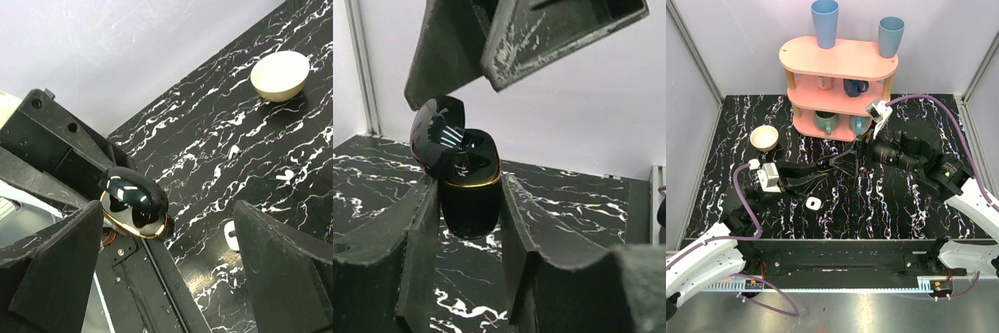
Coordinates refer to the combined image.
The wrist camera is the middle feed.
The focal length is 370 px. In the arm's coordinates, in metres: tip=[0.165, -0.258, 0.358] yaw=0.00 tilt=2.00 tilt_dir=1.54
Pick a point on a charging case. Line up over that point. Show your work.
Charging case: at (465, 176)
Going straight down, the gripper lands at: (468, 183)
Gap right in the picture ≈ 0.000 m
Gap up in the picture ≈ -0.019 m
Picture right, in the arm's axes = (cos(yaw), sin(yaw)) = (cos(0.00), sin(0.00)) = (1.000, 0.000)
Picture up, in the arm's axes = (-sin(yaw), cos(yaw)) = (0.000, 1.000)
Move = gap right × picture right + gap up × picture up = 0.000 × (1.000, 0.000) + (-0.019) × (0.000, 1.000) = (0.000, -0.019) m
Goal = tip + move = (0.165, -0.258) + (0.000, -0.019) = (0.165, -0.277) m
Length of the move = √(0.000² + (-0.019)²) = 0.019 m
Lined up already (within 0.02 m)? 0.019 < 0.02, so yes
